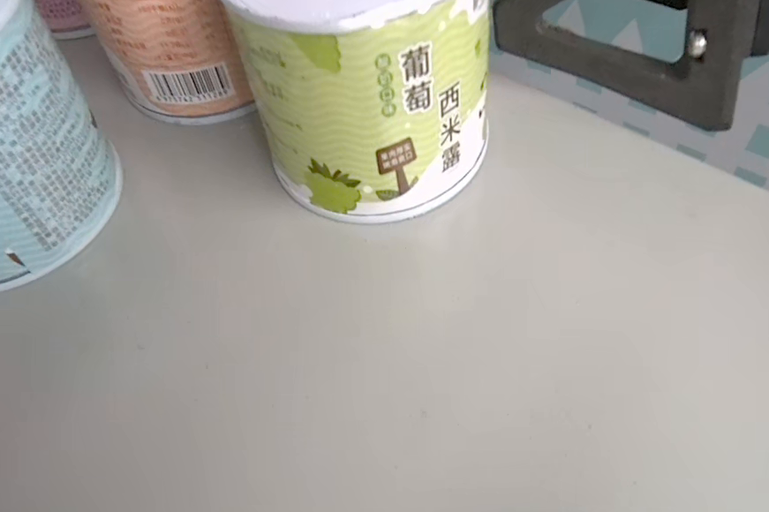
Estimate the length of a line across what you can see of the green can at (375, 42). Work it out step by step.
Actual size ~ 6.6 cm
Edge pixels: (237, 42), (489, 42)
Size in the image = 489 - 237 = 252 px
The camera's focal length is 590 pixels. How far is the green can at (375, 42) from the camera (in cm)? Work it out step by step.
Depth = focal length * actual size / size in the image = 590 * 6.6 / 252 = 15.5 cm
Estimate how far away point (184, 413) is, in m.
0.157
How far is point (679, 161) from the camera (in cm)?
19.0
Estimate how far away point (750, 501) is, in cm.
13.5
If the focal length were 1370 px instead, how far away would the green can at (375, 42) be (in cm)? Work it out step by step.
Depth = focal length * actual size / size in the image = 1370 * 6.6 / 252 = 35.9 cm
